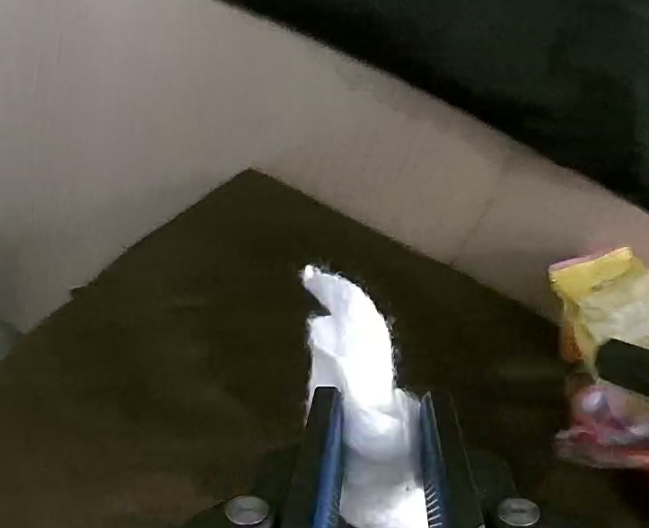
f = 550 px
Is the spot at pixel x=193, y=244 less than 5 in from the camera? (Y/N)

N

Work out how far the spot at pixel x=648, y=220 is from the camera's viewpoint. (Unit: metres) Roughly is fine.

Its depth is about 0.31 m.

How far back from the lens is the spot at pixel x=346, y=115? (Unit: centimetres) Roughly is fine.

36 cm.

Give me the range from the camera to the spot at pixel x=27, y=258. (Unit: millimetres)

Close to 568 mm.

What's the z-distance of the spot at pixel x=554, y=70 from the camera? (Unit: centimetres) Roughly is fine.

The spot at pixel x=554, y=70 sits about 27 cm away.

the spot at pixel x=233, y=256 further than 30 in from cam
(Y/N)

N

